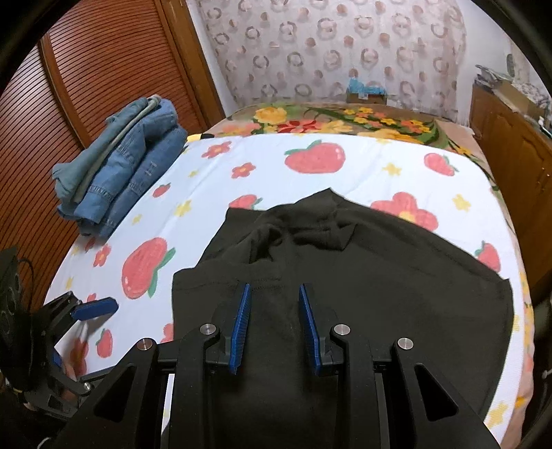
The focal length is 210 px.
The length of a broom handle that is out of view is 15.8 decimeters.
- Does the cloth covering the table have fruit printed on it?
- Yes, it does.
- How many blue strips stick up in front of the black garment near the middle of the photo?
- There are two blue strips.
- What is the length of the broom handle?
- The broom handle is 15.8 decimeters long.
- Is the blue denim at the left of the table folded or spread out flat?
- The blue denim is folded.
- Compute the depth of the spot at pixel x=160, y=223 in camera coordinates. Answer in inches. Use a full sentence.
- In this image, the depth of the spot at pixel x=160, y=223 is roughly 9.2 inches.
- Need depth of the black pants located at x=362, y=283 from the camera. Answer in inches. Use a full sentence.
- Seen from the camera, the black pants located at x=362, y=283 lies at a depth of 5.1 inches.
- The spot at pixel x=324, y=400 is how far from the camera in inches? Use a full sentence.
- The spot at pixel x=324, y=400 has a depth from the camera of 3.5 inches.
